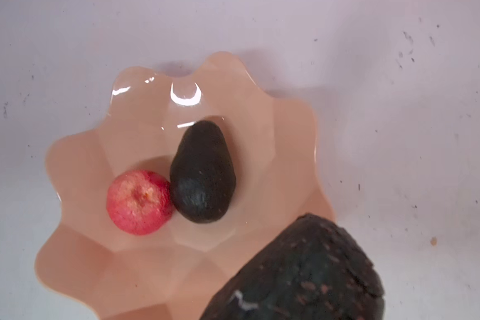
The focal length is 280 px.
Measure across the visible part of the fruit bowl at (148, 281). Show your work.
True size ≈ 24.3 cm
Edges: (52, 290), (283, 99)
Apparent size = √((283 - 52)² + (290 - 99)²) = 300 px
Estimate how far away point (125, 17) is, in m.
0.373
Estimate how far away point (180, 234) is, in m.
0.284
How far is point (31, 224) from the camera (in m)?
0.307
